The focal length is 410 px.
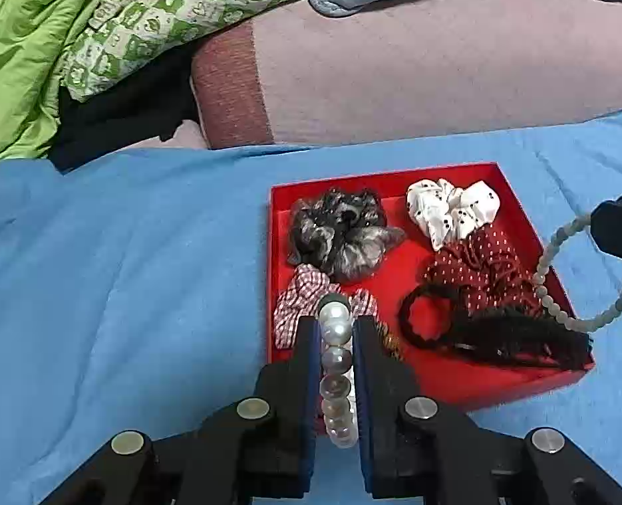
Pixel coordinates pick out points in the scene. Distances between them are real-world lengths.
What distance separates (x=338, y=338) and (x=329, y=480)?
0.185 meters

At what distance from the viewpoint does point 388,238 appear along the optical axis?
1.157 feet

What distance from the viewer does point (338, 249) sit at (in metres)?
0.342

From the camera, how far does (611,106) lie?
477mm

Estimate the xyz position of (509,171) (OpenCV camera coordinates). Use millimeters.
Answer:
(230, -92, 429)

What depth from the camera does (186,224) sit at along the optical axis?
0.429 metres

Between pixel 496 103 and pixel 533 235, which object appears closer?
pixel 533 235

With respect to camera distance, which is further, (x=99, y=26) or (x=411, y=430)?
(x=99, y=26)

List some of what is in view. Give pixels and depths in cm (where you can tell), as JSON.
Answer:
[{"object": "pink bolster", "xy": [440, 72], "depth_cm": 46.0}, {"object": "red tray", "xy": [479, 386]}, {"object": "blue sheet", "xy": [75, 283], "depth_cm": 38.3}, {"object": "white pearl bracelet", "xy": [337, 363]}]

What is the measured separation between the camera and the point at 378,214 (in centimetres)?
36.5

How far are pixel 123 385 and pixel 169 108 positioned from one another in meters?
0.402

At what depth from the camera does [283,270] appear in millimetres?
370

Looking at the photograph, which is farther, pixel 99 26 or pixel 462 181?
pixel 99 26

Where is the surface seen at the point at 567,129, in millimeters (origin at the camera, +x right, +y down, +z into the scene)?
(362, -169, 478)

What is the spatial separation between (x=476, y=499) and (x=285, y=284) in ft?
1.024

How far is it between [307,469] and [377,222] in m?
0.307

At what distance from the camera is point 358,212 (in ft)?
1.159

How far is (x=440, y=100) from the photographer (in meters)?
0.484
